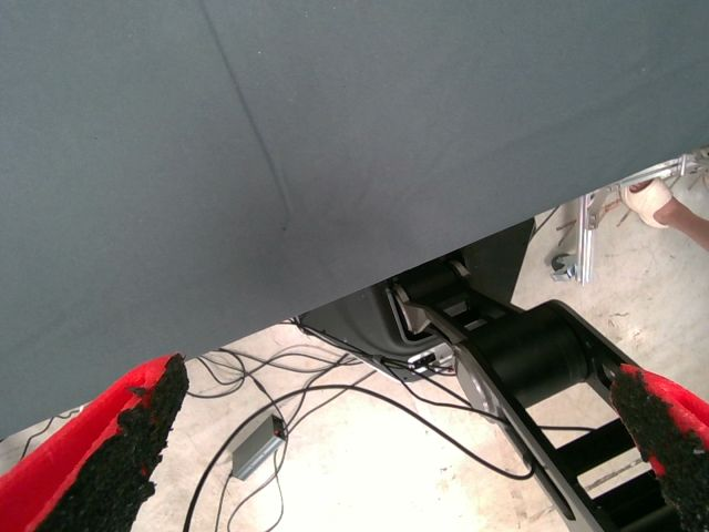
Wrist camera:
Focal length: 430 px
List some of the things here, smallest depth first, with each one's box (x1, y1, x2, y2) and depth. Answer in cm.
1. gray metal box: [232, 415, 287, 480]; 143.9 cm
2. beige shoe: [620, 178, 672, 228]; 148.8 cm

